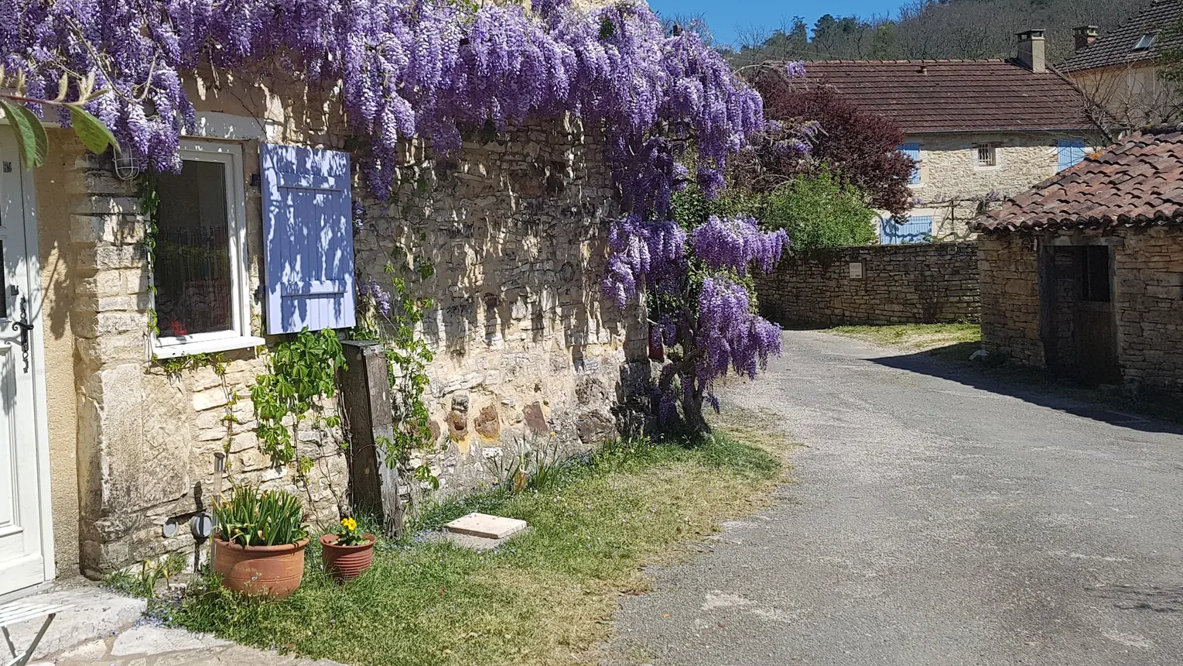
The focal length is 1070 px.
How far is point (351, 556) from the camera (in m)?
4.97
